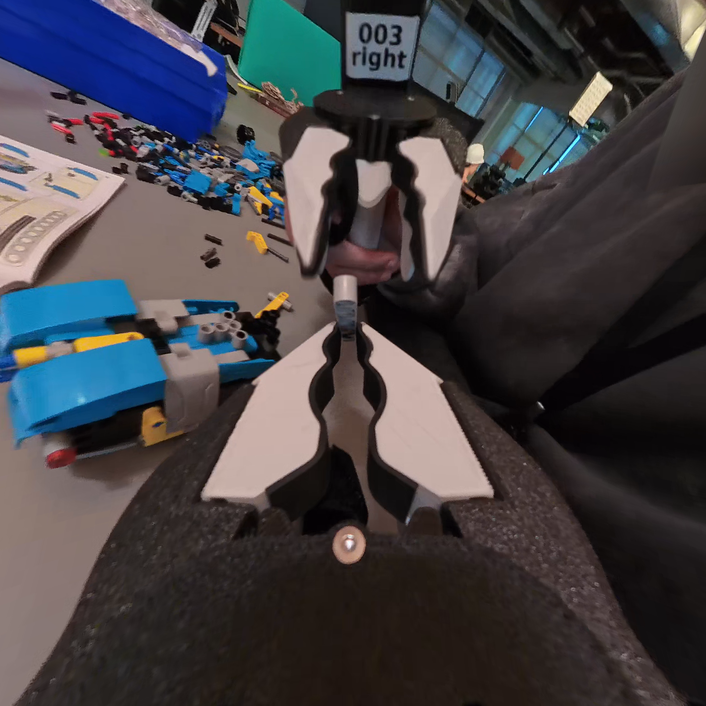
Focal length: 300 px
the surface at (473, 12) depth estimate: 178.1 inches
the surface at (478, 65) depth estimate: 196.8 inches
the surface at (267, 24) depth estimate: 41.2 inches
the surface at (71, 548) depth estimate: 4.6 inches
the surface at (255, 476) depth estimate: 2.6 inches
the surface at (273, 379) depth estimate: 3.8 inches
